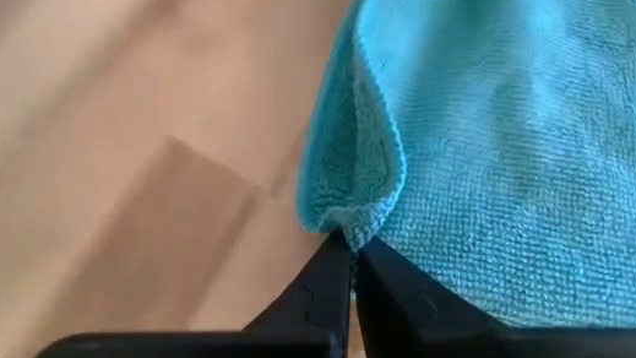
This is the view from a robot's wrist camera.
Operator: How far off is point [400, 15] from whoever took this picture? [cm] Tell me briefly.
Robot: The camera is separated from point [400, 15] by 14.1 cm.
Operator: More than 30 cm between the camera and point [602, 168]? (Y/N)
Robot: N.
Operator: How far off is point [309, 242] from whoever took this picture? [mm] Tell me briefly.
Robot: Point [309, 242] appears at a camera distance of 120 mm.
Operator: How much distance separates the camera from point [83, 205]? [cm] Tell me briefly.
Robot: In camera coordinates, point [83, 205] has a depth of 12.4 cm.
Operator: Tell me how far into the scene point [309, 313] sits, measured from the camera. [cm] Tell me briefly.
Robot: Point [309, 313] has a depth from the camera of 6.3 cm.
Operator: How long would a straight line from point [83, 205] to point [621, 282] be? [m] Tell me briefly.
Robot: The estimated distance from point [621, 282] to point [83, 205] is 0.161 m.
